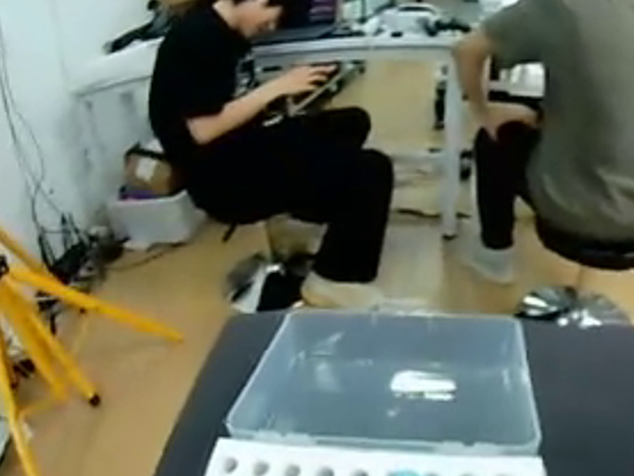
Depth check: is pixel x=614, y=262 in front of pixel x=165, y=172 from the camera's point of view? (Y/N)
Y

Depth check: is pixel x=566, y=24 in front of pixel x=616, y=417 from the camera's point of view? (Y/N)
N

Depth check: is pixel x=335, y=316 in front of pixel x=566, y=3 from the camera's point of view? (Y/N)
Y

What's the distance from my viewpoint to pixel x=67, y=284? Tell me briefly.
Depth: 1939 millimetres.

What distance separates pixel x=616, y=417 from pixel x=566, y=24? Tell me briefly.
Approximately 913 millimetres.

